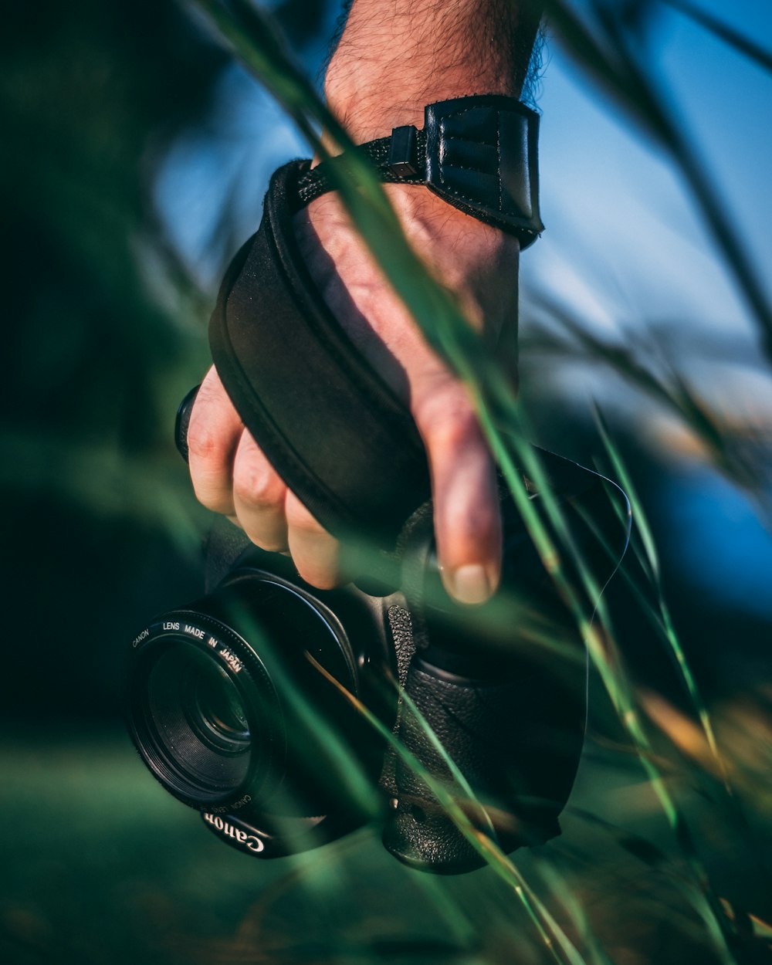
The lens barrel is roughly 2.7 inches across.
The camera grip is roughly 2.8 inches across.
